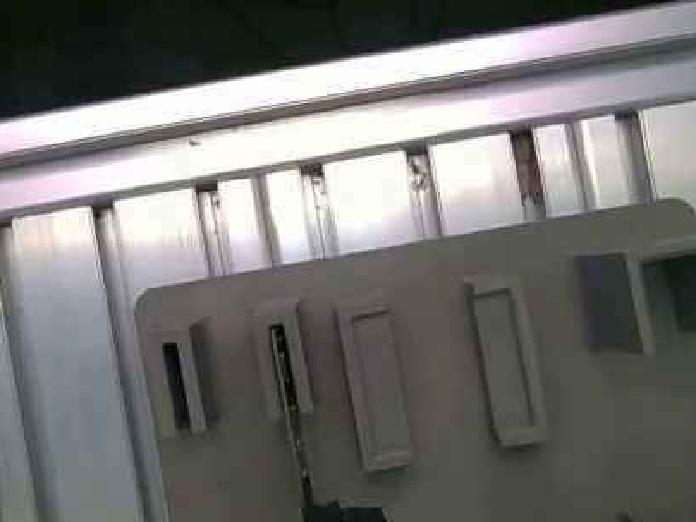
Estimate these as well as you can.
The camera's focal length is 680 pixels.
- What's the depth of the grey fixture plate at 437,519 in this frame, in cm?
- 24.6 cm
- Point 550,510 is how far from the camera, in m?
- 0.248 m
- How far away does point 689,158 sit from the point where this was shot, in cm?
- 26.3 cm
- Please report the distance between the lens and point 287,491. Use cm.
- 24.4 cm
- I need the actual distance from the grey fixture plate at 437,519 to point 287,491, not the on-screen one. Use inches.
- 2.2 in
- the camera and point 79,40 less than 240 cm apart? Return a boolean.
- true
